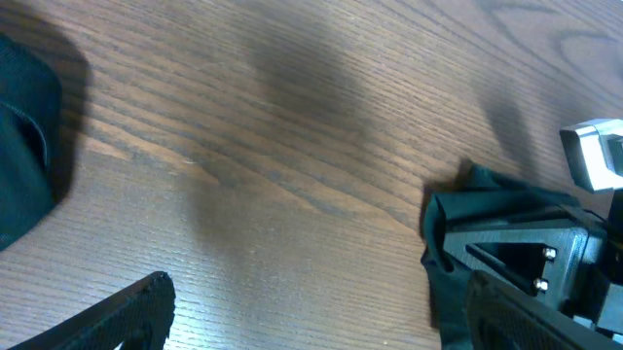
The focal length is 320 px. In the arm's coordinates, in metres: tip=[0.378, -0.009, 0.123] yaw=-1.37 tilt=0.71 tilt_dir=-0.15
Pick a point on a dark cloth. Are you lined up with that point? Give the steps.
Dark cloth: at (29, 81)
Where the gripper would land if it went straight down: (257, 261)
Error right in the picture ≈ -0.126 m
Error up in the picture ≈ 0.093 m
Picture right, in the arm's axes = (cos(yaw), sin(yaw)) = (cos(-1.37), sin(-1.37)) = (0.199, -0.980)
Picture up, in the arm's axes = (-sin(yaw), cos(yaw)) = (0.980, 0.199)
Move = error right · picture right + error up · picture up = -0.126 · (0.199, -0.980) + 0.093 · (0.980, 0.199) = (0.066, 0.142) m
Target = tip + move = (0.378, -0.009) + (0.066, 0.142) = (0.444, 0.133) m
Distance to move = √(0.066² + 0.142²) = 0.157 m
Lined up (within 0.02 m)? 0.157 ≥ 0.02, so no
